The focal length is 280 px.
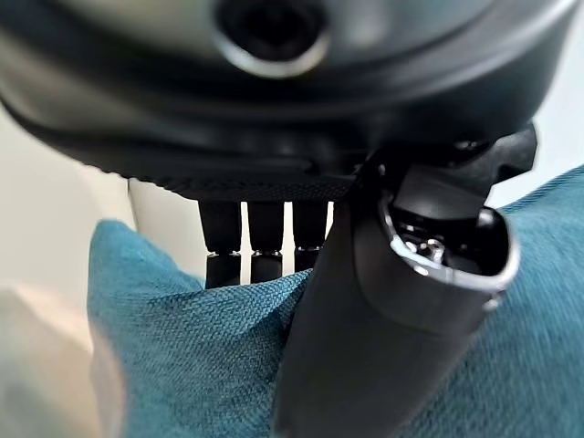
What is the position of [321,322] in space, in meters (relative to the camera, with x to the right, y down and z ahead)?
(0.005, 0.028, 0.084)

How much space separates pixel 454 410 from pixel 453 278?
5.0 cm

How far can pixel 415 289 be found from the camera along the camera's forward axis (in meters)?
0.07

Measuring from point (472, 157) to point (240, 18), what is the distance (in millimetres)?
58

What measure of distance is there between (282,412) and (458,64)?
0.11 m

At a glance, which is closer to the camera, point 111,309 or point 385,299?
point 385,299

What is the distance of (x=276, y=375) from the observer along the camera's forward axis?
95mm

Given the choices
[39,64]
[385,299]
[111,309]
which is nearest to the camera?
[39,64]

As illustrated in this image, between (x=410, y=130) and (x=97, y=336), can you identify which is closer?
(x=410, y=130)

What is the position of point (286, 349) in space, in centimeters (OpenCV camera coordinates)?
(-0.7, 4.1, 9.5)

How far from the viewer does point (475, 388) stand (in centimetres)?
8.5

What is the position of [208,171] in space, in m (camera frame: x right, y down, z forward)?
(-0.023, -0.014, 0.065)

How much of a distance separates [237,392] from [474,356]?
7.8 centimetres

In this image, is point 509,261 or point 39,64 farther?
point 509,261

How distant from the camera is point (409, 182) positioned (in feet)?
0.22

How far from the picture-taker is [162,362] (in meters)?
0.10

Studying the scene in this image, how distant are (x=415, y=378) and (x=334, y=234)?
4.7 centimetres

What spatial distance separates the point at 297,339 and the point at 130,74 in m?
0.08

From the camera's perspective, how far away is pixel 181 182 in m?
0.07

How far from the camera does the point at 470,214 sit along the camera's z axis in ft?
0.24

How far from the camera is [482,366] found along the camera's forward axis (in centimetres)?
8.8

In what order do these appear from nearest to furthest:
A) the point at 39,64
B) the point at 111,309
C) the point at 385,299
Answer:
the point at 39,64
the point at 385,299
the point at 111,309

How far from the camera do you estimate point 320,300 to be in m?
0.08
